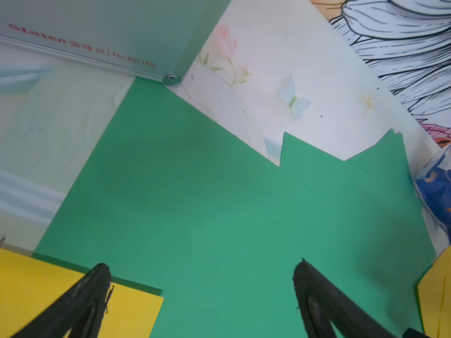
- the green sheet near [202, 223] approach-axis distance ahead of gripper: 5.4 cm.
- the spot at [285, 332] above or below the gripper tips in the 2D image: Below.
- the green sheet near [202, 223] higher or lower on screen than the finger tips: Higher.
